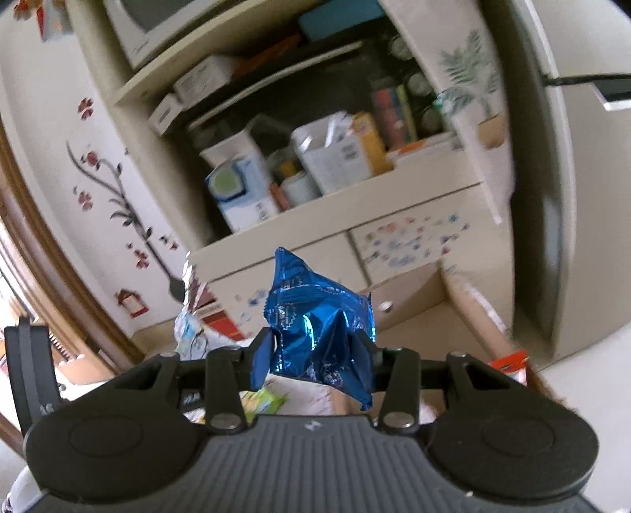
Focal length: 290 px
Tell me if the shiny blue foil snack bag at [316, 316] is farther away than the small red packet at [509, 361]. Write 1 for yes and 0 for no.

0

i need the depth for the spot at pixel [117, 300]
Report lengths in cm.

Maybe 118cm.

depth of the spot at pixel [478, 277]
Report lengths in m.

Roughly 0.45m from the viewpoint.

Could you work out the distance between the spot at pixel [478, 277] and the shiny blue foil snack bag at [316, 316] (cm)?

42cm or so.

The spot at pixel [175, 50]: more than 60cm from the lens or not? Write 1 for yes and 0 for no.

0

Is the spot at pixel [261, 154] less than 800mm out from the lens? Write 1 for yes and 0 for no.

1

